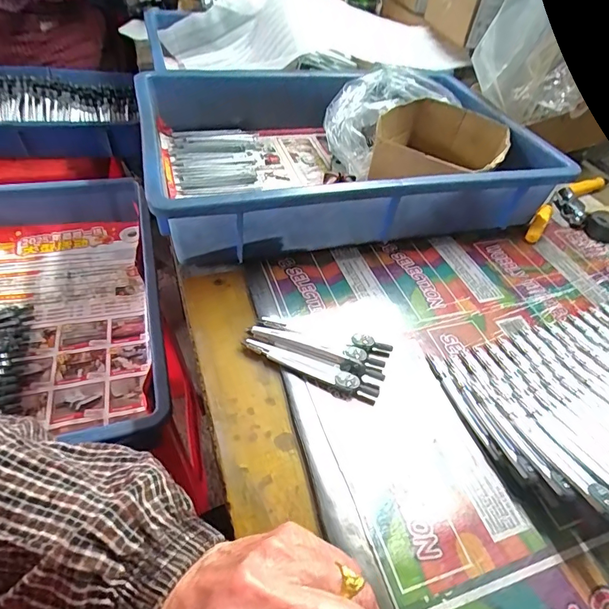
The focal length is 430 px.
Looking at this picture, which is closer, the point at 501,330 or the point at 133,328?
the point at 501,330

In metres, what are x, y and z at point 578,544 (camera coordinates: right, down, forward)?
(0.168, 0.147, 0.261)

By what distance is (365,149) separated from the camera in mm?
530

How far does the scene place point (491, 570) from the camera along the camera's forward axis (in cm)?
24.6

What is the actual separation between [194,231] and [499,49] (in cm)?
43.1

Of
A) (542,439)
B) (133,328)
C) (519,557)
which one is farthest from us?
(133,328)

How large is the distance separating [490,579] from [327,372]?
0.158 m

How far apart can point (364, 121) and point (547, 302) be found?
30.3cm

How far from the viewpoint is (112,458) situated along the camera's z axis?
0.879ft

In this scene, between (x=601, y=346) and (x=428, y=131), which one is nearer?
(x=601, y=346)

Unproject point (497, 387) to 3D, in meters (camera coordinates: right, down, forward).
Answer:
(0.144, 0.062, 0.317)

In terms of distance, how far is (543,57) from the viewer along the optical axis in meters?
0.507

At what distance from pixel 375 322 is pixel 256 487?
168 millimetres

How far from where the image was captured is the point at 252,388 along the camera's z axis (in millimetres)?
312

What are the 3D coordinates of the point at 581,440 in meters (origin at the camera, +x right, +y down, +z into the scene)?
(0.182, 0.089, 0.280)

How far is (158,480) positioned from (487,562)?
0.643ft

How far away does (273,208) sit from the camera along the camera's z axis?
358 millimetres

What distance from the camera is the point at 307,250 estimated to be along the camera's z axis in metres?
0.422

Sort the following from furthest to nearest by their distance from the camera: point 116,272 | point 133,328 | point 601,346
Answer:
point 116,272, point 133,328, point 601,346

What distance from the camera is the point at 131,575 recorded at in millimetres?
204

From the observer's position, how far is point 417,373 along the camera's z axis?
0.340 meters

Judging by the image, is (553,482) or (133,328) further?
(133,328)

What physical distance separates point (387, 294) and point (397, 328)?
1.76 inches
